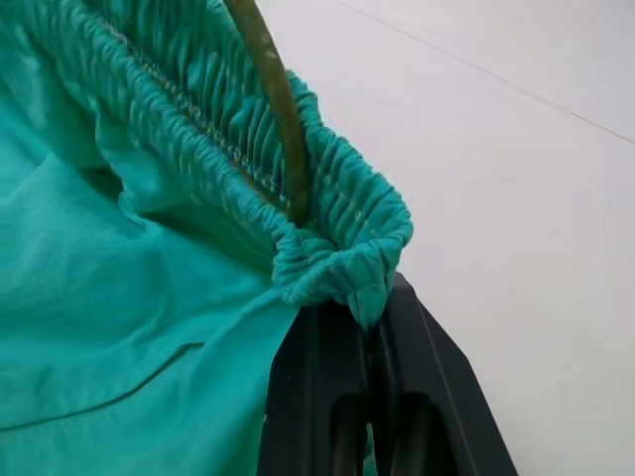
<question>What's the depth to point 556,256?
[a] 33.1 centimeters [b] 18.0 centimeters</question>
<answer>b</answer>
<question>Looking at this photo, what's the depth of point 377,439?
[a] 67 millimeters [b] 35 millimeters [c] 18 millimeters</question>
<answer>a</answer>
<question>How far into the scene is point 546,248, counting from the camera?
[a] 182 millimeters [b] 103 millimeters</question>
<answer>a</answer>
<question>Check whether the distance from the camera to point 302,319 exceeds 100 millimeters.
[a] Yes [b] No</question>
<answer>b</answer>
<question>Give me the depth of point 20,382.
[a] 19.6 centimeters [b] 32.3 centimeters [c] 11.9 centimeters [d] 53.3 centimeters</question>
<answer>c</answer>
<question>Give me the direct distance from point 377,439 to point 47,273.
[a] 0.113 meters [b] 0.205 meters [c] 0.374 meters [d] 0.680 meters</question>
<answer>a</answer>
